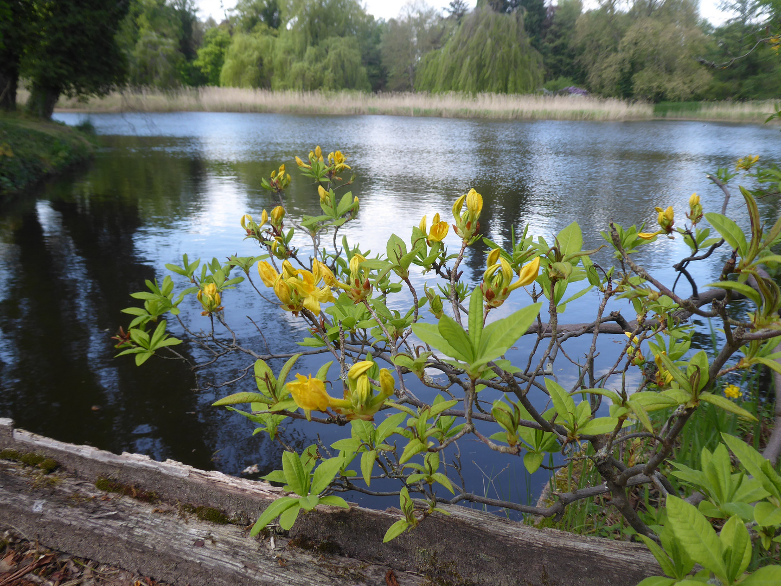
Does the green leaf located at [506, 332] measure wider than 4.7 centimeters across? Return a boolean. false
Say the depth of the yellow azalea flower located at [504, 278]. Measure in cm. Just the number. 38.5
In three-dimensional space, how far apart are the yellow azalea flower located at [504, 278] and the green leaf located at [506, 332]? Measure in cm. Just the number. 4.7
